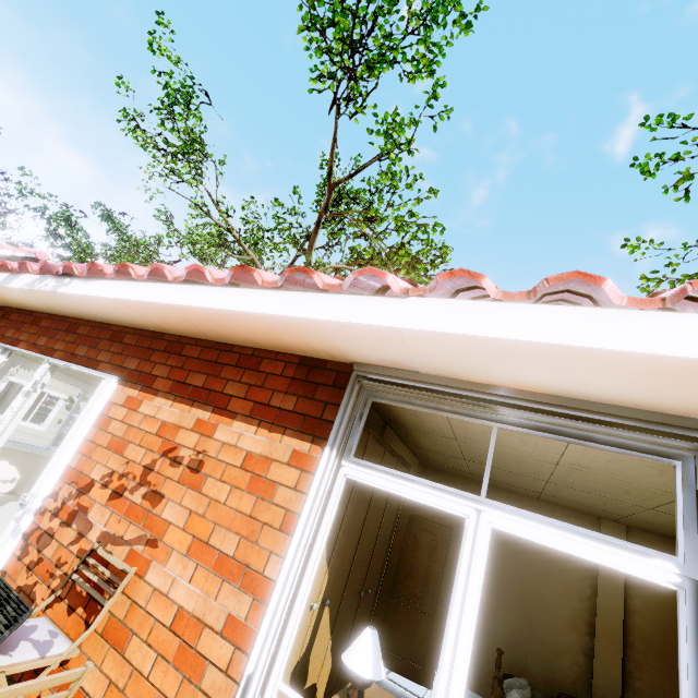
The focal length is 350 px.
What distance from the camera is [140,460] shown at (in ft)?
9.59

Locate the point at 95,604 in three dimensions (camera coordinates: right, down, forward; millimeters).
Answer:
(-1764, 1779, 2428)

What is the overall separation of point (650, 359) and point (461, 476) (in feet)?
17.3

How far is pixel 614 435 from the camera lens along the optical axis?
1826mm

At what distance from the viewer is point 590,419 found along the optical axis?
6.17 feet

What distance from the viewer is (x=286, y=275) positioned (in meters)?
2.31

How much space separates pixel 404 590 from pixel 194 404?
13.8ft

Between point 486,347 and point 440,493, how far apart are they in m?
0.90

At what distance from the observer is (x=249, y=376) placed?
2.93 metres

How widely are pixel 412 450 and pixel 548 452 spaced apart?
251 centimetres

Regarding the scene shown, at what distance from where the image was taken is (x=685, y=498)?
5.33ft

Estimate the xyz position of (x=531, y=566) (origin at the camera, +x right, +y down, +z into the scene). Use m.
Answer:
(2.81, 3.35, 5.37)

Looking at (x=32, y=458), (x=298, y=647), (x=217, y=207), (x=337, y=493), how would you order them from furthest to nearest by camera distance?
(x=217, y=207) → (x=32, y=458) → (x=298, y=647) → (x=337, y=493)

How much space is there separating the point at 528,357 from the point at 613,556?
993 millimetres

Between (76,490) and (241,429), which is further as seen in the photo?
(76,490)

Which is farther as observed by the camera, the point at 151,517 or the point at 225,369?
the point at 225,369

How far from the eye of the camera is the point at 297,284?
2529 mm

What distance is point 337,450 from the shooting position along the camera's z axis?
2301mm

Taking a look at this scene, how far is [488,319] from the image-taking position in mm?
1698

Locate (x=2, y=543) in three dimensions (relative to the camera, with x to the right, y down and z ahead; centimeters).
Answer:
(-299, 168, 302)

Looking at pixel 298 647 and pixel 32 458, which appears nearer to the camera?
pixel 298 647

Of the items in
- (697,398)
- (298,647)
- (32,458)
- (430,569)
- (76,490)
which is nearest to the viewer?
(697,398)

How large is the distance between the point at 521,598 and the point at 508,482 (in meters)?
1.74
